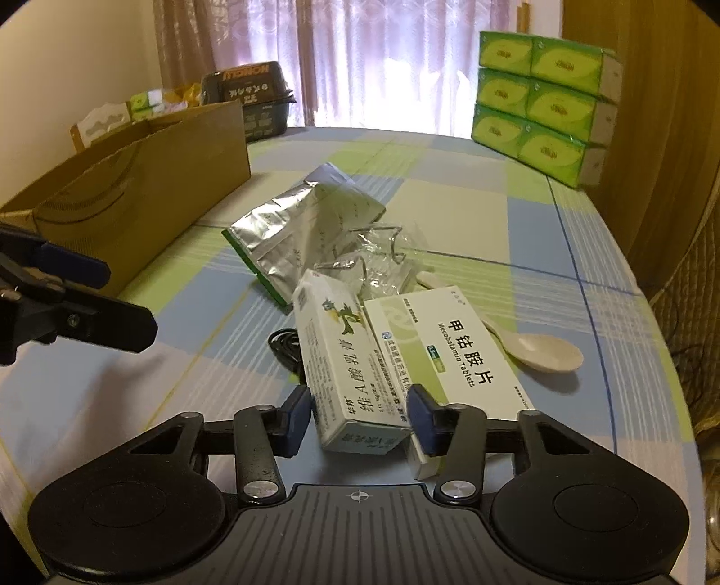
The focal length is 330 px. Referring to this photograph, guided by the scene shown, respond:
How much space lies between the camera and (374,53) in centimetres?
118.5

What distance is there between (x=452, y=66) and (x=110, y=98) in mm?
1823

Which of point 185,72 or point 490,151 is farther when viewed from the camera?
point 185,72

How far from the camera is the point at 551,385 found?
199 mm

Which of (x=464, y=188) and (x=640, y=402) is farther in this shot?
(x=464, y=188)

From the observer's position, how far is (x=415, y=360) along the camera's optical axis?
0.191m

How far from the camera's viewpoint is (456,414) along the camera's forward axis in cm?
9.6

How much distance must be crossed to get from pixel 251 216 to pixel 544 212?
1.182ft

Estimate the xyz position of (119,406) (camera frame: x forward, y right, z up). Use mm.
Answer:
(190, -174, -70)

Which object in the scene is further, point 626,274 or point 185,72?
point 185,72

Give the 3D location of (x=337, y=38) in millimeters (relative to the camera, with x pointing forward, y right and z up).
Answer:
(1145, -99, 1228)

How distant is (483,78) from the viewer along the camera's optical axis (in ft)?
1.657

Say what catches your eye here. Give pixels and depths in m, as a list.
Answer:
- counter [472,189]: 0.428 m
- tablet box [454,351]: 0.194 m
- ointment box [344,367]: 0.140 m

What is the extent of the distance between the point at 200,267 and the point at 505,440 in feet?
1.038

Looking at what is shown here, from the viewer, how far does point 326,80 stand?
4.258ft

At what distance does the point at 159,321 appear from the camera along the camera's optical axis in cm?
25.7

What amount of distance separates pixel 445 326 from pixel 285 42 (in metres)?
1.620

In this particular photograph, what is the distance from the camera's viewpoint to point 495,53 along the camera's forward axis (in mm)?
446
